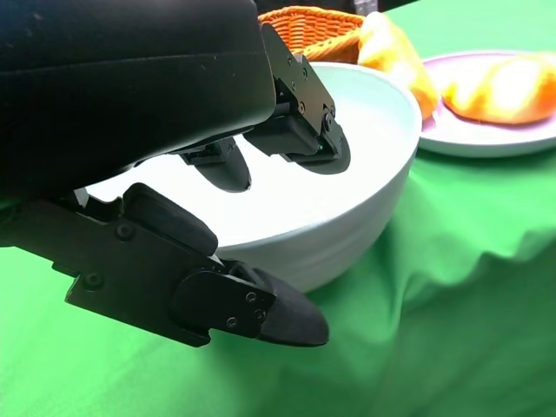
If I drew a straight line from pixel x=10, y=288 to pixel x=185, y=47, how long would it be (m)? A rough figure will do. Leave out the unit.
0.30
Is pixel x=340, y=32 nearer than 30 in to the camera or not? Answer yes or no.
yes
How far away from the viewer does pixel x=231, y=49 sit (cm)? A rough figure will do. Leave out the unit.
9
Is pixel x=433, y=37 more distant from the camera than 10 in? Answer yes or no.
yes
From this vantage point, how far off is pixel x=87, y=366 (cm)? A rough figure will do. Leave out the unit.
21
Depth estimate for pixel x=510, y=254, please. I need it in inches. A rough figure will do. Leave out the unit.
8
